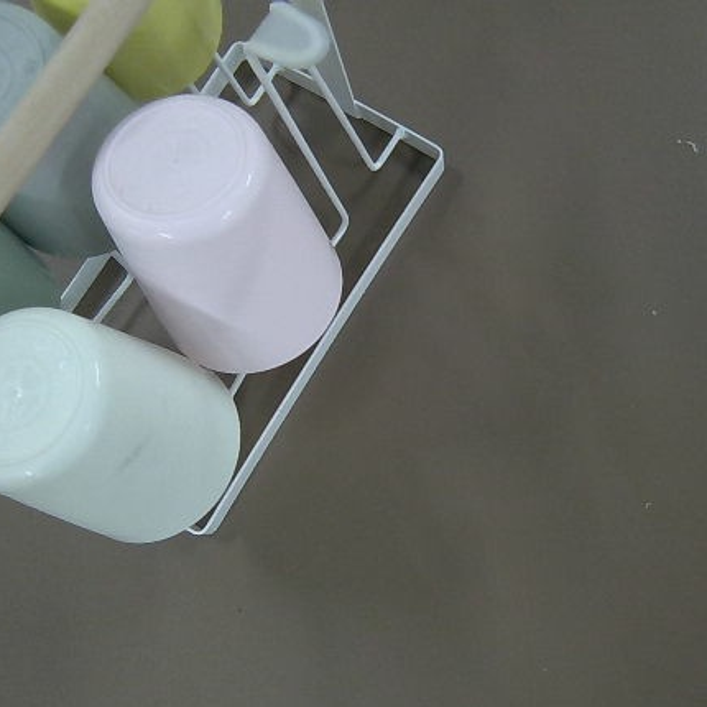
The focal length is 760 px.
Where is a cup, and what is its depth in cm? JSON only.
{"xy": [66, 415], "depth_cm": 22.4}
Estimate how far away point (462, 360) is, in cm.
38.5
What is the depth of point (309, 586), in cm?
37.1
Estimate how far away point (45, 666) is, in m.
0.373
